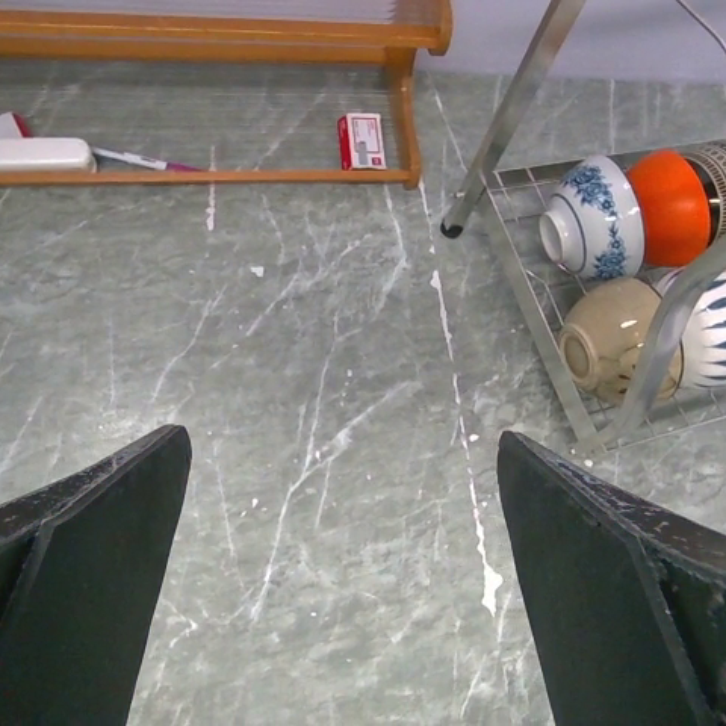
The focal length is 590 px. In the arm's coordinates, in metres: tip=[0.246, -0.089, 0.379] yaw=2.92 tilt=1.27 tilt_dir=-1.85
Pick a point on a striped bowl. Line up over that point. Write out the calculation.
Striped bowl: at (722, 336)
Going straight down, the gripper lands at: (280, 560)
Gap right in the picture ~ 0.334 m
Gap up in the picture ~ 0.162 m
Picture right, in the arm's axes = (cos(yaw), sin(yaw)) = (cos(2.92), sin(2.92)) = (-0.976, 0.220)
Picture up, in the arm's axes = (-sin(yaw), cos(yaw)) = (-0.220, -0.976)
Move = gap right * picture right + gap up * picture up = 0.334 * (-0.976, 0.220) + 0.162 * (-0.220, -0.976) = (-0.362, -0.085) m
Target = tip + move = (0.246, -0.089) + (-0.362, -0.085) = (-0.116, -0.174) m
Distance to move = sqrt((-0.362)**2 + (-0.085)**2) = 0.372 m
Already lined up (within 0.02 m)? 0.372 >= 0.02, so no
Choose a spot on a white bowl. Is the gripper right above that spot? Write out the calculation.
White bowl: at (592, 223)
Going straight down, the gripper lands at: (280, 560)
Gap right in the picture ~ 0.244 m
Gap up in the picture ~ 0.265 m
Picture right, in the arm's axes = (cos(yaw), sin(yaw)) = (cos(2.92), sin(2.92)) = (-0.976, 0.220)
Picture up, in the arm's axes = (-sin(yaw), cos(yaw)) = (-0.220, -0.976)
Move = gap right * picture right + gap up * picture up = 0.244 * (-0.976, 0.220) + 0.265 * (-0.220, -0.976) = (-0.296, -0.205) m
Target = tip + move = (0.246, -0.089) + (-0.296, -0.205) = (-0.050, -0.294) m
Distance to move = sqrt((-0.296)**2 + (-0.205)**2) = 0.360 m
Lined up (within 0.02 m)? 0.360 >= 0.02, so no
